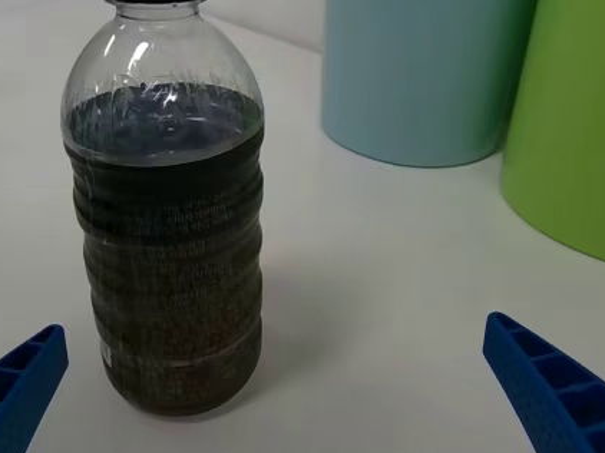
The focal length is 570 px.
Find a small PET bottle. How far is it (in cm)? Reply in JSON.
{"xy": [165, 181], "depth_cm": 17.1}
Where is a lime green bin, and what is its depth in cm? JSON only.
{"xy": [574, 43], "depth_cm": 29.9}
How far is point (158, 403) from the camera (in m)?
0.222
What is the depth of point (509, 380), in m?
0.132
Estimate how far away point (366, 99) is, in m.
0.408
